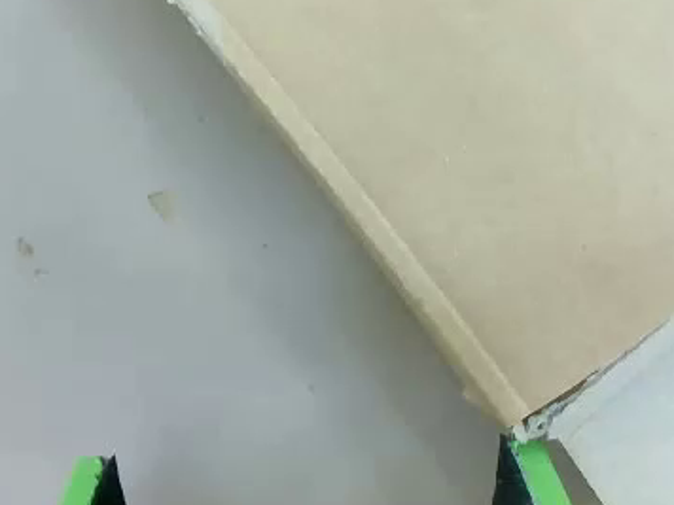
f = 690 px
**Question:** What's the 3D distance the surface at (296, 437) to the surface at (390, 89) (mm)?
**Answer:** I'd say 144 mm.

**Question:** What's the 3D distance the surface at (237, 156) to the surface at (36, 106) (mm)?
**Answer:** I'd say 91 mm.

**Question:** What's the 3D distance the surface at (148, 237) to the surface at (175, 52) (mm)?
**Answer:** I'd say 75 mm.

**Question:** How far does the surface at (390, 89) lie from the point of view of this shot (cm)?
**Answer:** It's about 13.3 cm away.

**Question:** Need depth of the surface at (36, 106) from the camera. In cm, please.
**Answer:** Roughly 26.1 cm.

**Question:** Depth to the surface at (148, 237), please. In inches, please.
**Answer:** About 9.8 in.

